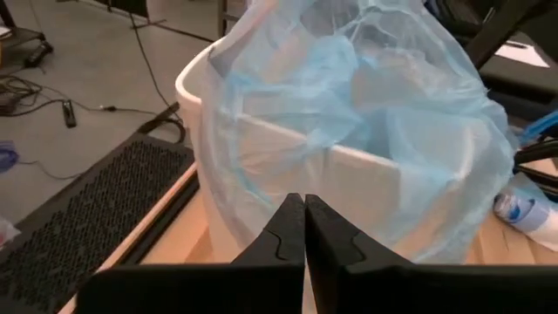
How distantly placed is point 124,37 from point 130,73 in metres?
0.749

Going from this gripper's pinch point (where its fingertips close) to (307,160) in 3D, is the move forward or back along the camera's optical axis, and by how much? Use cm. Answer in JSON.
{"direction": "forward", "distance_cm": 6.0}

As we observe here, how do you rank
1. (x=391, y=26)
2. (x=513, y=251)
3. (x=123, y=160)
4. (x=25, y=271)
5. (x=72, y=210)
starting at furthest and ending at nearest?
(x=123, y=160) → (x=72, y=210) → (x=25, y=271) → (x=513, y=251) → (x=391, y=26)

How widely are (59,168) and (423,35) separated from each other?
1.839 m

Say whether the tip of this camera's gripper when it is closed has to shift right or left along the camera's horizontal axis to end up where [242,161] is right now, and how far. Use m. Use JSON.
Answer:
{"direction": "left", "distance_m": 0.034}

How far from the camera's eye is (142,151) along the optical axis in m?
0.880

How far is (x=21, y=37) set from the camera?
229.5 cm

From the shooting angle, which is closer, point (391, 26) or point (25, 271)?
point (391, 26)

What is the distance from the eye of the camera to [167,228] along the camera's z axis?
436 millimetres

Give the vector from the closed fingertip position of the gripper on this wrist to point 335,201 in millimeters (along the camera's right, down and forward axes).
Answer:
(24, 7, 67)

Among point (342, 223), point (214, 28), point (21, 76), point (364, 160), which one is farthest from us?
point (214, 28)

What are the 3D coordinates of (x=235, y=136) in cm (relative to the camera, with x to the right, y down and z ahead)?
(-2.8, -1.5, 17.5)

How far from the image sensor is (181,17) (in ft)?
10.790

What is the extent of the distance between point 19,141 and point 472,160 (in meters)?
2.168

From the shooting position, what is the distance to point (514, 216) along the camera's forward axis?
0.521 m

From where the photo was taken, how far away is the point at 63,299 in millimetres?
558

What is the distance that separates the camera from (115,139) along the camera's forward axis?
172.4cm

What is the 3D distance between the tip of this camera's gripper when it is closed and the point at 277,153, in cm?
6.7

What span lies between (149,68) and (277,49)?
101.25 inches

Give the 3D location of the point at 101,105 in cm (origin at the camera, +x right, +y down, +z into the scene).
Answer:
(-125.3, -38.3, 195.7)

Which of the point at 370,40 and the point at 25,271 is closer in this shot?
the point at 370,40

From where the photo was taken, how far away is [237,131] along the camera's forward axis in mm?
175

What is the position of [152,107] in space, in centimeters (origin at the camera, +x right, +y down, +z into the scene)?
(-91.8, -37.2, 200.5)

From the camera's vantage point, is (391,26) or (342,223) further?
(391,26)

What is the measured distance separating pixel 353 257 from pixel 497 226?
0.621 m

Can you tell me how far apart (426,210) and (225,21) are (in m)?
2.639

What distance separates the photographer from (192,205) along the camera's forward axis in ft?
1.557
